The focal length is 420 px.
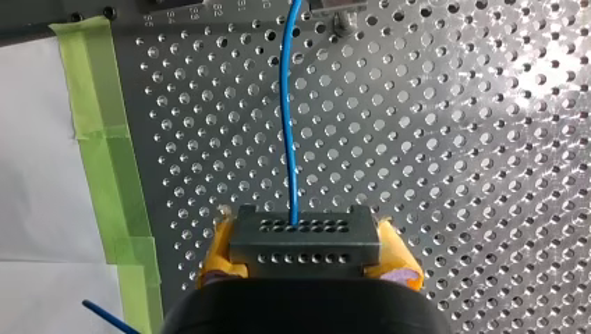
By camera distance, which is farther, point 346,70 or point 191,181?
point 191,181

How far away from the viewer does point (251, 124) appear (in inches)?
13.87

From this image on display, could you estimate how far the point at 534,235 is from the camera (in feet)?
1.12

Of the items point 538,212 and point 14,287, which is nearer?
point 538,212

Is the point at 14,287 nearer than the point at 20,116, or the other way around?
the point at 20,116

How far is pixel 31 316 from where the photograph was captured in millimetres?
432

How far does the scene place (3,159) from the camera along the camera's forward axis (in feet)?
1.29

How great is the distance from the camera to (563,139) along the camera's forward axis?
32.4cm

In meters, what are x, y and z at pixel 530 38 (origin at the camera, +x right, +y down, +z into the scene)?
(0.173, -0.104, 0.312)

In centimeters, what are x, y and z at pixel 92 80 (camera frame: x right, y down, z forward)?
(-17.6, -8.5, 36.2)

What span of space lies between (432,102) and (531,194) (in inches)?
4.26

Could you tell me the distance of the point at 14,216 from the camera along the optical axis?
404 mm

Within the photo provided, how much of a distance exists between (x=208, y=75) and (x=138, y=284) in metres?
0.21

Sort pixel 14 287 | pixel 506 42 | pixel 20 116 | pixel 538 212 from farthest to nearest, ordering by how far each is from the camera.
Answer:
pixel 14 287 > pixel 20 116 > pixel 538 212 > pixel 506 42

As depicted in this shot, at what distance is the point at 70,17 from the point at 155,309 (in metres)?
0.27

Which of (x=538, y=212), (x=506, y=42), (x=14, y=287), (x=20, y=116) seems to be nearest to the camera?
(x=506, y=42)

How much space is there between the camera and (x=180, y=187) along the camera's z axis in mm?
373

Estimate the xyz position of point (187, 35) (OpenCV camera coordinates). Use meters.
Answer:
(-0.091, -0.118, 0.347)

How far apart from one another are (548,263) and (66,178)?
0.42 m

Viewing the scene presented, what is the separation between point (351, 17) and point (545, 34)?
143 millimetres

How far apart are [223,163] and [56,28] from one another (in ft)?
0.59

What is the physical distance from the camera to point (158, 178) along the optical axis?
374 millimetres

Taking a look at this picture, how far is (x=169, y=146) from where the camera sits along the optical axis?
1.212 ft
